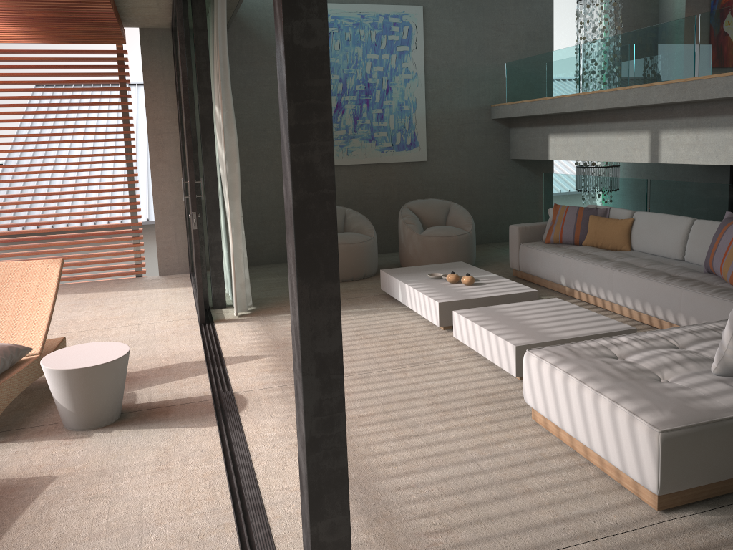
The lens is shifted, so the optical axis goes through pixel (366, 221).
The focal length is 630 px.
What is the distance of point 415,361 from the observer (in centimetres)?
440

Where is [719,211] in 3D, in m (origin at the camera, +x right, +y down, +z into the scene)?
(3.51, -0.10, 6.28)

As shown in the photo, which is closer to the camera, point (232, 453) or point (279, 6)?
point (279, 6)

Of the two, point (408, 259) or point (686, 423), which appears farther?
point (408, 259)

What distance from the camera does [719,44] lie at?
5.44 meters

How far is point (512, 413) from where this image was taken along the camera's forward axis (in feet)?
11.5

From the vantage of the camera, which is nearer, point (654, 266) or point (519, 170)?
point (654, 266)

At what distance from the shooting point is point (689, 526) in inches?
96.9

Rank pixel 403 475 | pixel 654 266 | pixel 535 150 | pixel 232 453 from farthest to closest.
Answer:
pixel 535 150 → pixel 654 266 → pixel 232 453 → pixel 403 475

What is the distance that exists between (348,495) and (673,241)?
4.67 meters

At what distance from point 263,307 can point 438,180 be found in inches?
144

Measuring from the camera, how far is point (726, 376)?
293 centimetres

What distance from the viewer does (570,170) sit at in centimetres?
954

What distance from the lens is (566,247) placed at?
6423mm

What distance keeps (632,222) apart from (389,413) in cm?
367

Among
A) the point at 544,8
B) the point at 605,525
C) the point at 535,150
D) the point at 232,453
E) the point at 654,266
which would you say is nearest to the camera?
the point at 605,525

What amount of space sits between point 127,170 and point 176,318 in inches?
103

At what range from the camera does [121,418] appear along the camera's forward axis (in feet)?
12.1

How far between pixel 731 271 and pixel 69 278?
6.86 m

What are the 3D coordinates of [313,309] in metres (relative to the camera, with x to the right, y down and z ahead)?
(-0.14, 0.24, 1.74)

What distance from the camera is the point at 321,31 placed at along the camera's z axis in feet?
5.46

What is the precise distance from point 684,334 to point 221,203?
4223 mm

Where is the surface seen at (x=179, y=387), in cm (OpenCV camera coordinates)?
(-123, 108, 415)
